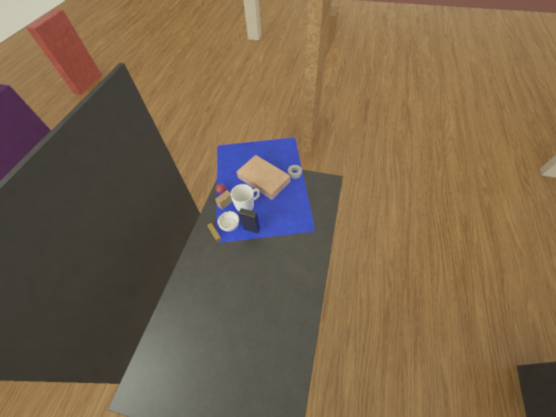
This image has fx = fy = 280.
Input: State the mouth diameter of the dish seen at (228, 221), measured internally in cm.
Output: 7.4 centimeters.
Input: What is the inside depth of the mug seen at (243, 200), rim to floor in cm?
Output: 8.8 centimeters.
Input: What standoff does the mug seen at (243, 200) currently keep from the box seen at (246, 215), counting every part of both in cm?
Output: 4.7 centimeters.
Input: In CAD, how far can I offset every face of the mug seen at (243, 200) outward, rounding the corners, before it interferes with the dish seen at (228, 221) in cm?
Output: 2.3 centimeters.
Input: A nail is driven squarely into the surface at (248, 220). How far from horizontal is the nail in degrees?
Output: 1 degree.
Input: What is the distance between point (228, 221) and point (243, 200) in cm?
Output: 11.8 centimeters.
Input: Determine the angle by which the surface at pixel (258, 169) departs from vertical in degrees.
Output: 90 degrees.
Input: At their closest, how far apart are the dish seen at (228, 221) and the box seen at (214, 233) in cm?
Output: 2.0 centimeters.
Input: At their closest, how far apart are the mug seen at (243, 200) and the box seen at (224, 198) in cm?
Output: 1.7 centimeters.
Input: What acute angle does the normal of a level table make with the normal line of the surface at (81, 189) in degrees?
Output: 90 degrees.
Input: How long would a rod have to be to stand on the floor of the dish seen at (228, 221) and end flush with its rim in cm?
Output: 2.8 centimeters.
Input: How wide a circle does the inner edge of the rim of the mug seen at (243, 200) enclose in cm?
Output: 8.2 centimeters.
